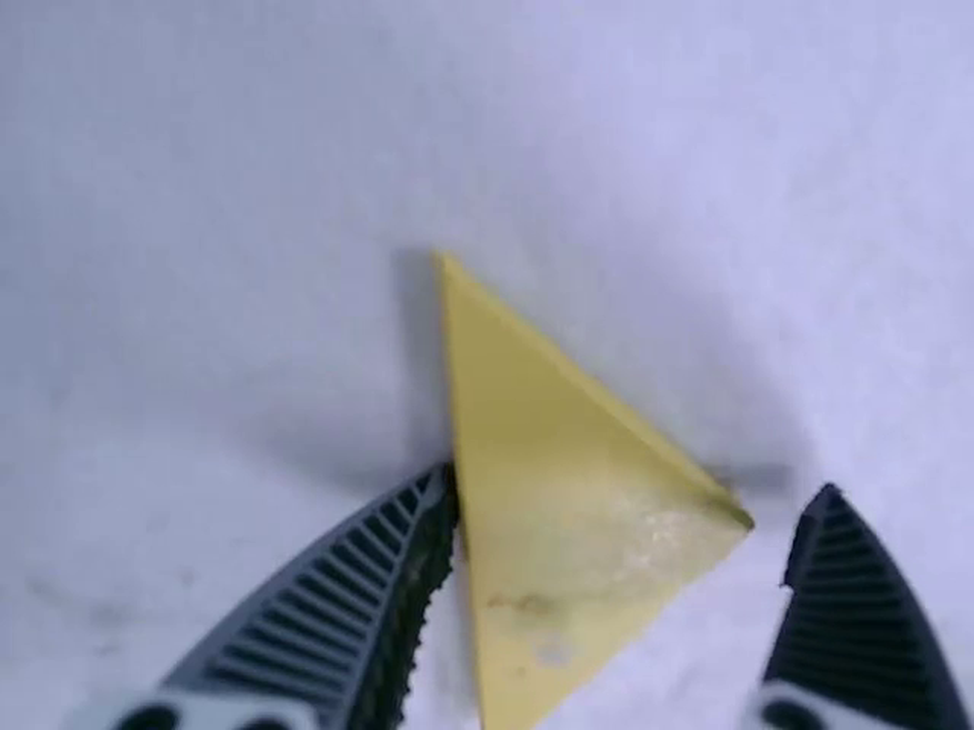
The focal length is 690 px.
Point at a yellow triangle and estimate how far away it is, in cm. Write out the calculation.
Location: (589, 517)
Opposite edges: (461, 495), (701, 471)
Apparent size = sqrt((701 - 461)**2 + (495 - 471)**2) = 241 px
Physical size ~ 4.4 cm
Depth = focal length * physical size / apparent size = 690 * 4.4 / 241 = 12.6 cm
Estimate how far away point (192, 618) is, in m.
0.14
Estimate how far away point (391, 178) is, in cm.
11.1
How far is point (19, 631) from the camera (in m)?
0.14
